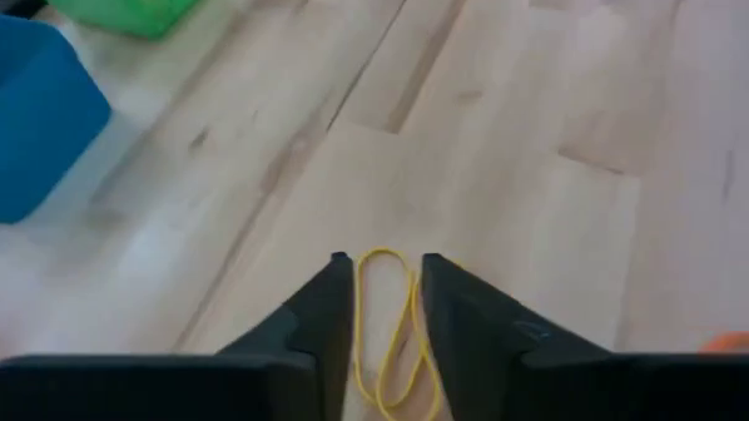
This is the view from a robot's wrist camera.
Horizontally, is the green basket located at (132, 1) to the left or right of the gripper in the frame? left
gripper too close to the blue basket located at (18, 75). which way should it move sideways, left or right? right
With respect to the picture, does the blue basket located at (18, 75) head down or up to reach the green basket located at (132, 1)? up
If the gripper moves 31 cm forward, will its fingertips undershoot the blue basket located at (18, 75)? (Y/N) N
